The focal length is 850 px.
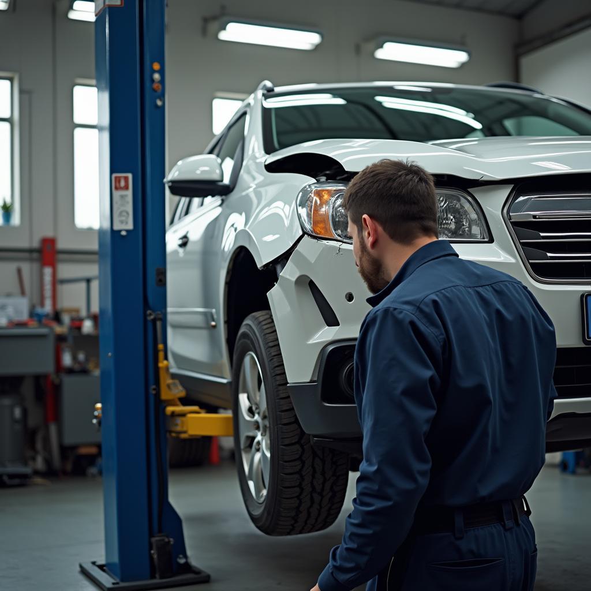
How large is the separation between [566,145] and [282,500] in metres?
1.38

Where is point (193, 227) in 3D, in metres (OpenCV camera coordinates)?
(-0.46, -0.30, 3.80)

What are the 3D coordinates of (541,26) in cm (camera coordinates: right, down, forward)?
(311, -340, 1071)

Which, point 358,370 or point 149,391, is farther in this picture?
point 149,391

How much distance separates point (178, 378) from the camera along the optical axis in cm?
399

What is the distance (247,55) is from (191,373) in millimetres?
6427

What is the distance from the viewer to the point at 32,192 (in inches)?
323

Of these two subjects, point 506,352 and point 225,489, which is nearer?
point 506,352

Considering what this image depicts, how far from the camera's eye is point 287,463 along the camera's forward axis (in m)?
2.58

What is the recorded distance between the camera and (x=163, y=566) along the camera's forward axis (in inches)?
120

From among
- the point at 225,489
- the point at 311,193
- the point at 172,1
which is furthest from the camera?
the point at 172,1

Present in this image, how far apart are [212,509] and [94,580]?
1818mm

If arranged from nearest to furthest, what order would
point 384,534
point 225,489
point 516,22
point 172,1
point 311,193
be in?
point 384,534
point 311,193
point 225,489
point 172,1
point 516,22

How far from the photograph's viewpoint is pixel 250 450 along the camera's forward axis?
2.97m

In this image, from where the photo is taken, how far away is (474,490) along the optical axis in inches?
51.2

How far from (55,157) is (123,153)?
562 centimetres

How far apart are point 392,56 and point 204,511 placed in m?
6.75

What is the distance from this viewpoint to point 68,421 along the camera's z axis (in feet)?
22.9

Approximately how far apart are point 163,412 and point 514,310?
1.99 meters

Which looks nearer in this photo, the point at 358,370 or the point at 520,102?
the point at 358,370

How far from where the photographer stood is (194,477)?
21.0ft

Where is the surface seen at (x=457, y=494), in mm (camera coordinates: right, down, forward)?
(248, 306, 1301)

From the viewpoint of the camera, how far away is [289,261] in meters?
2.45
